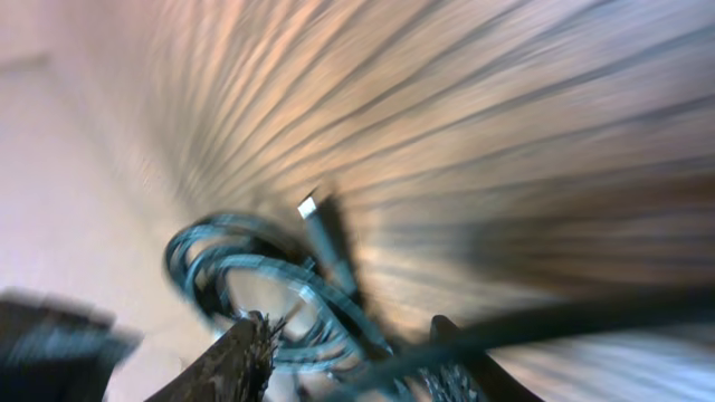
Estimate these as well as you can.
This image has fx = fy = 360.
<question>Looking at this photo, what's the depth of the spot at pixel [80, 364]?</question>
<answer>0.202 m.</answer>
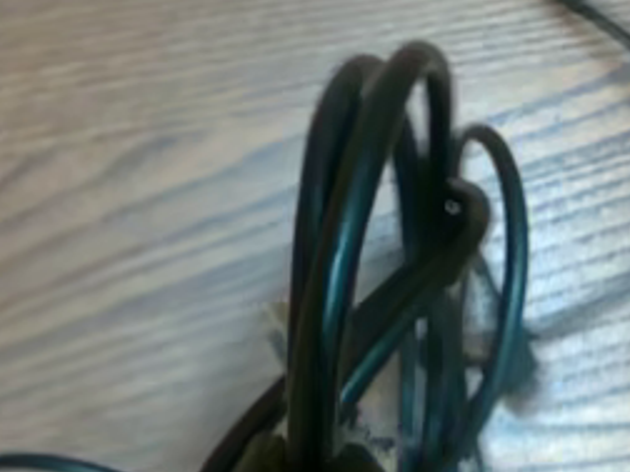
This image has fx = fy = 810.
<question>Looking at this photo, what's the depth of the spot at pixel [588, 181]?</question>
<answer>0.286 m.</answer>
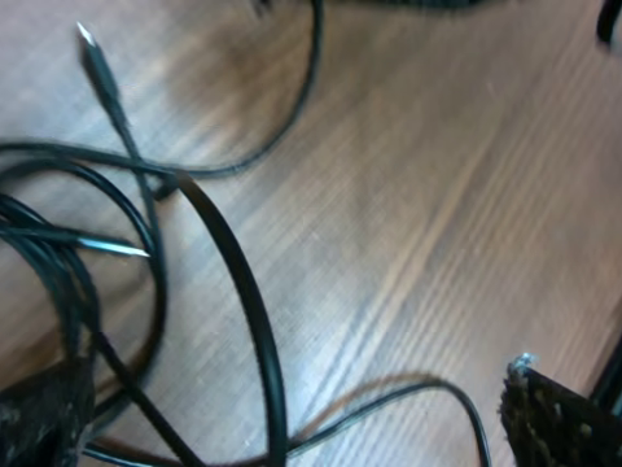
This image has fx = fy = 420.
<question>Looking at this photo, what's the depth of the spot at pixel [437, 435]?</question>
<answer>0.263 m.</answer>
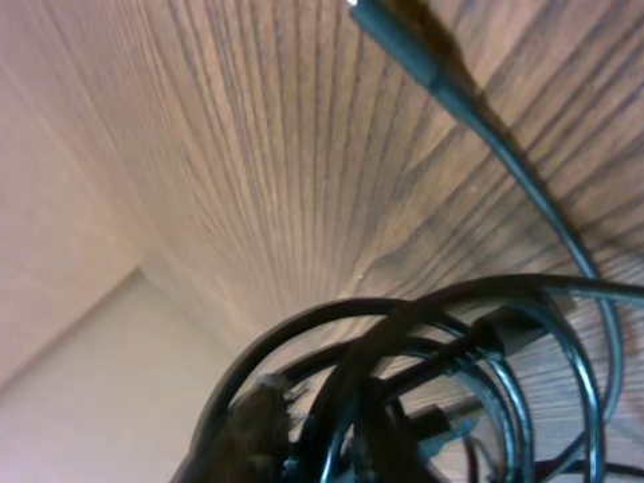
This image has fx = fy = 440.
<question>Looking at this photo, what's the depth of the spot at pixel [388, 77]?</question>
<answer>0.114 m.</answer>
